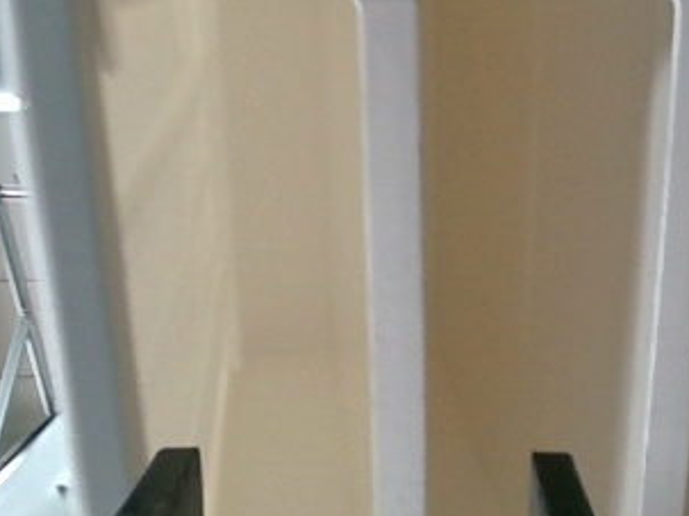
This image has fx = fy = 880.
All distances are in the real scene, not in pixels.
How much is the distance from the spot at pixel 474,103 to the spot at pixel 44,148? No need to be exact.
0.14 m
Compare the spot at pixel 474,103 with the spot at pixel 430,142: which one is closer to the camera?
the spot at pixel 430,142
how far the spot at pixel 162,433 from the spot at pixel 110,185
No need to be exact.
0.07 m
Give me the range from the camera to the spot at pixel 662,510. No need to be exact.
0.22 m
